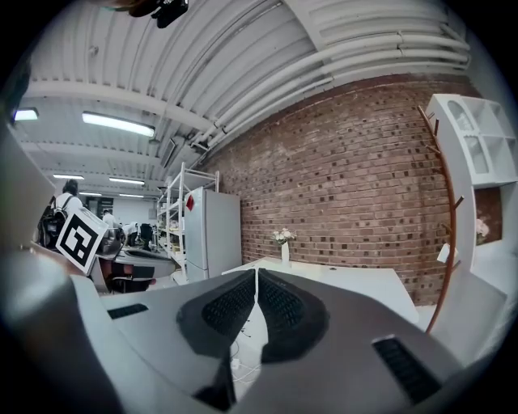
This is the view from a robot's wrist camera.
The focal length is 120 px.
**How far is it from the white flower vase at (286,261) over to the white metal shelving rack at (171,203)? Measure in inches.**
107

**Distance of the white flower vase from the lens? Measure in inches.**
44

